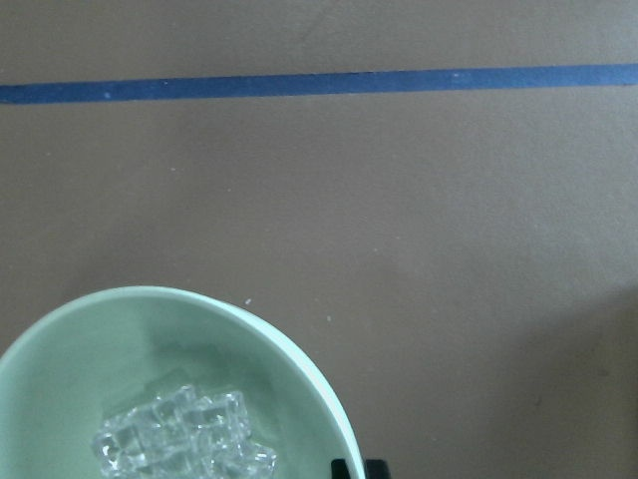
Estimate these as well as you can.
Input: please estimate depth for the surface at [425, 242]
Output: 212 millimetres.
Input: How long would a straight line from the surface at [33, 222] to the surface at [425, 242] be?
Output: 182 millimetres.
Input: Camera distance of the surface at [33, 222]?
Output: 214 millimetres.
